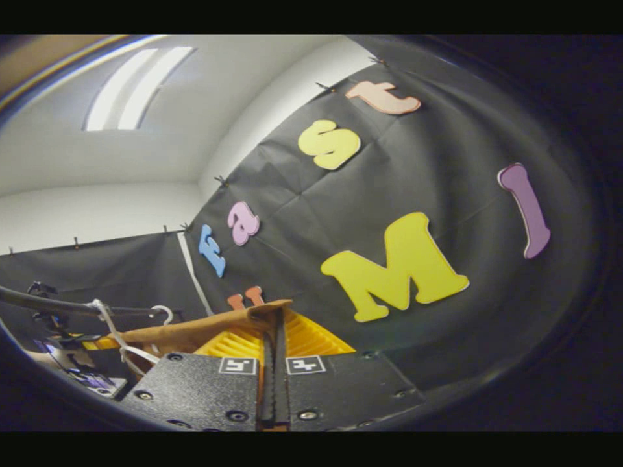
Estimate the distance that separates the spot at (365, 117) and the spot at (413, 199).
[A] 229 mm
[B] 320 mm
B
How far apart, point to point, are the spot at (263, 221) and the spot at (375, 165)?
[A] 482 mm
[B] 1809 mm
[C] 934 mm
A
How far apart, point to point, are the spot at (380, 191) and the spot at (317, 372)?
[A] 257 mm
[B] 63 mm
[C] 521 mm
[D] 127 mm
C
